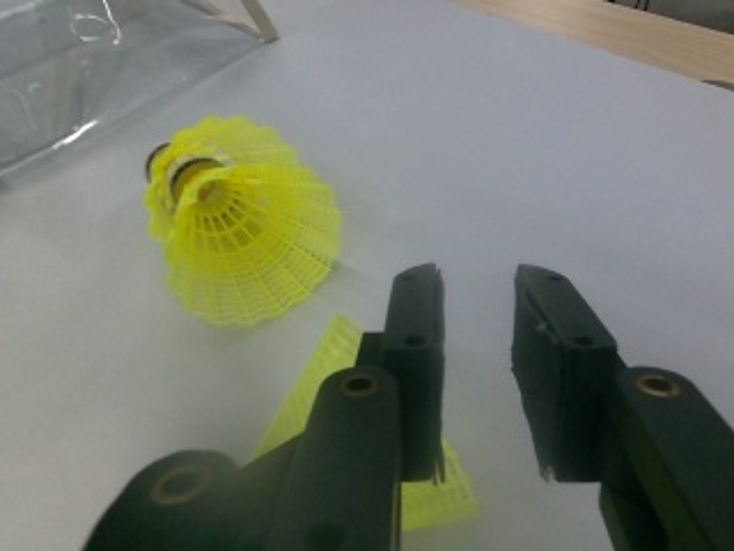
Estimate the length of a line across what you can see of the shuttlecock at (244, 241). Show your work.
Real size ~ 7.1 cm
Opposite edges: (242, 153), (247, 325)
Apparent size = sqrt((247 - 242)**2 + (325 - 153)**2) = 172 px
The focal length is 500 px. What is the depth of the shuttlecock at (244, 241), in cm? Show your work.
Distance from the camera = focal length * real size / apparent size = 500 * 7.1 / 172 = 20.6 cm
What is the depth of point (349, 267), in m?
0.213
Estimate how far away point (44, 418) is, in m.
0.177
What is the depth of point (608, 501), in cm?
7.8
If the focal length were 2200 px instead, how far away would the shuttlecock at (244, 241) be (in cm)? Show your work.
Distance from the camera = focal length * real size / apparent size = 2200 * 7.1 / 172 = 90.8 cm
